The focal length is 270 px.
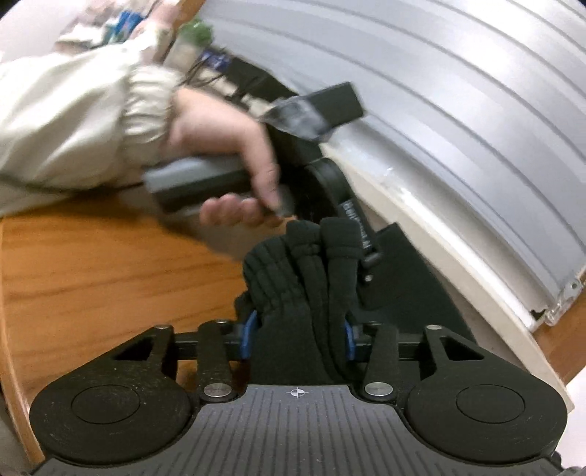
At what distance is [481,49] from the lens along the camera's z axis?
0.329 m

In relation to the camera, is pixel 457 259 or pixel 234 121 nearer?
pixel 234 121

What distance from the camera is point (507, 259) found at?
1.237 feet

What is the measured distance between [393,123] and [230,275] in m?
0.434

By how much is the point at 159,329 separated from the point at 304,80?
638mm

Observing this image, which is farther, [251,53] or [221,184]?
[251,53]

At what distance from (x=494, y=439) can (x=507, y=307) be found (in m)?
0.402

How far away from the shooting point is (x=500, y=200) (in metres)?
0.374

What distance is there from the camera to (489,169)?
0.378 metres

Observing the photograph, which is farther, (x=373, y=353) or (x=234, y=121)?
(x=234, y=121)

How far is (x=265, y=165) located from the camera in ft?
0.635

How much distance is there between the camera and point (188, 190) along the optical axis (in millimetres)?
194

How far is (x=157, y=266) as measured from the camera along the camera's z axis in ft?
0.603

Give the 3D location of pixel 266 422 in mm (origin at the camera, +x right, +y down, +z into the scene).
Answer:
(-5, 34, 46)

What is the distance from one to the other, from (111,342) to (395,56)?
631 mm

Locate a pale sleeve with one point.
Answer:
(73, 117)

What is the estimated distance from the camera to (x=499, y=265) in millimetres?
386

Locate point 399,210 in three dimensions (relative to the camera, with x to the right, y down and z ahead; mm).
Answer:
(159, -61, 395)
